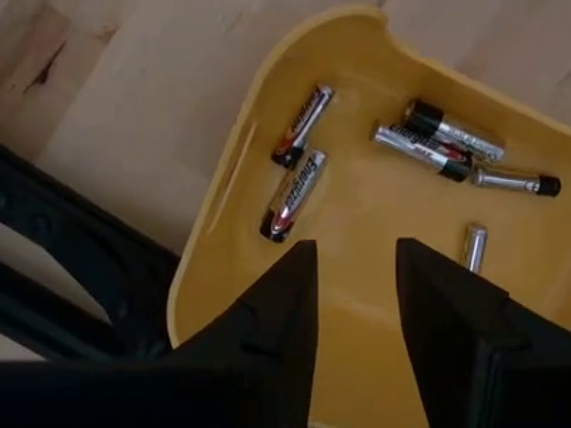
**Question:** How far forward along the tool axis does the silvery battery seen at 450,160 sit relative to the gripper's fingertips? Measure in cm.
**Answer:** Approximately 11.1 centimeters

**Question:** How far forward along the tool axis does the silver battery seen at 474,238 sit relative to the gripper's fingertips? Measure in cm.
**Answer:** Approximately 11.5 centimeters

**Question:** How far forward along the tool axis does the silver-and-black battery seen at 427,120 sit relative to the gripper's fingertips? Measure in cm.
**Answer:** Approximately 11.2 centimeters

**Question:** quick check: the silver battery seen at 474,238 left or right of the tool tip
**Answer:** Right

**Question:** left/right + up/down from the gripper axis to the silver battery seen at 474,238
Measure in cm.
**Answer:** Right 7.4 centimeters, then down 5.3 centimeters

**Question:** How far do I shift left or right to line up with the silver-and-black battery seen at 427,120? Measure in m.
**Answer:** Right 0.044 meters

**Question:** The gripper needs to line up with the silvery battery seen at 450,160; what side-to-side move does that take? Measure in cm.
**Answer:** Right 5.6 centimeters

